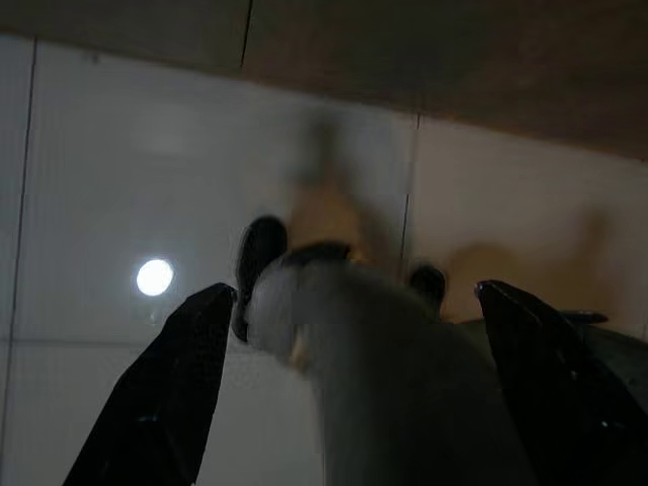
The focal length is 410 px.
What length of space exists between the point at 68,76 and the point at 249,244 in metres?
0.31

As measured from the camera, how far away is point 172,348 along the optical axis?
80 millimetres

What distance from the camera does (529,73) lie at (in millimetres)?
430

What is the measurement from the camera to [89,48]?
0.51 m

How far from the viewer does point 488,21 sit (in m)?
0.34

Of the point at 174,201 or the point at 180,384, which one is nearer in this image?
the point at 180,384

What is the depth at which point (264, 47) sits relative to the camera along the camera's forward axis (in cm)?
45.2

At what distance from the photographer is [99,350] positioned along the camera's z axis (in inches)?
21.71

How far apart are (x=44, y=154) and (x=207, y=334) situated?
55.2 centimetres

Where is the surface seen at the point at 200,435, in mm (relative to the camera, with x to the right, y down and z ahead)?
(-26, 40, 83)

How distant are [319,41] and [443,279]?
39.6 cm

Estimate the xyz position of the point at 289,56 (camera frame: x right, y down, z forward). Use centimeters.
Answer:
(-4.5, -20.8, 46.8)

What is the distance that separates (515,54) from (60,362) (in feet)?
2.14

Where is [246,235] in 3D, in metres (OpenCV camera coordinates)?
(-0.116, -0.005, 0.579)

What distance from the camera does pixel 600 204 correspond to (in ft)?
2.62

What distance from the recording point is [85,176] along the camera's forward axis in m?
0.53

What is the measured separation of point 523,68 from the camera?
1.371 feet

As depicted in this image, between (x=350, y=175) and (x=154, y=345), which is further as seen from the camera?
(x=350, y=175)

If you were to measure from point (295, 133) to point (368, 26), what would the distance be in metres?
0.22

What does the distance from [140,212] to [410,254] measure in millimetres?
397

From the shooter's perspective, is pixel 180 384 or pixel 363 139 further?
pixel 363 139
